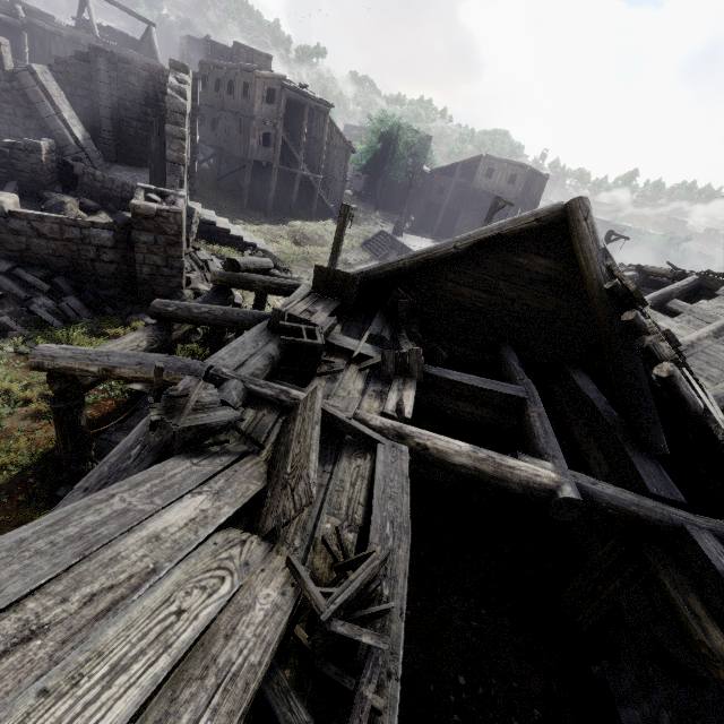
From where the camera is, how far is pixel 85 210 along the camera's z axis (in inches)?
519

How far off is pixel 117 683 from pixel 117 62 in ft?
104

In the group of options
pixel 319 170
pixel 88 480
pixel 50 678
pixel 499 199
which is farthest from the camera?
pixel 319 170

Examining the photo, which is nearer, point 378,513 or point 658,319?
point 378,513

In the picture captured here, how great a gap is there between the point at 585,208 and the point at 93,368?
845cm

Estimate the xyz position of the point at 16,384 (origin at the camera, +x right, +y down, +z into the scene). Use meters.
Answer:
(-6.93, 0.44, 7.26)

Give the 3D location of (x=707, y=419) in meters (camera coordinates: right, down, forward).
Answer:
(4.31, 0.71, 4.52)

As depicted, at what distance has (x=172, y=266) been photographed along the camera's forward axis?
11281 mm

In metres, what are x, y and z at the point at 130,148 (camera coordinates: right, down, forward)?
(-15.63, -14.40, 24.45)

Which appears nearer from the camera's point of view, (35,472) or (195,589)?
(195,589)

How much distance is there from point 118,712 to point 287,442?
2.37 meters

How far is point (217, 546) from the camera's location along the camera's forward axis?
2.40 metres

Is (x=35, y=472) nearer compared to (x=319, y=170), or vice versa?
(x=35, y=472)

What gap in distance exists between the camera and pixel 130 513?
2.31m

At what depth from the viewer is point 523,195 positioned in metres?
38.6

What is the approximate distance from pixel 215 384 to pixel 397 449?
242cm

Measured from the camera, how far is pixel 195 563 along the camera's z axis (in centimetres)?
219

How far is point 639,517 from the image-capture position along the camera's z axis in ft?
15.2

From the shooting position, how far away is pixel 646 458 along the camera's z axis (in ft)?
18.5

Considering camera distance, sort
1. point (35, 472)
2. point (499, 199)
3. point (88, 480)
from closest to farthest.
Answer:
point (88, 480) → point (35, 472) → point (499, 199)

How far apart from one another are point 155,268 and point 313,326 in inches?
317

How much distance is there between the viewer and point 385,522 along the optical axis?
11.2 ft

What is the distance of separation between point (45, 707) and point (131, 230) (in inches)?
476
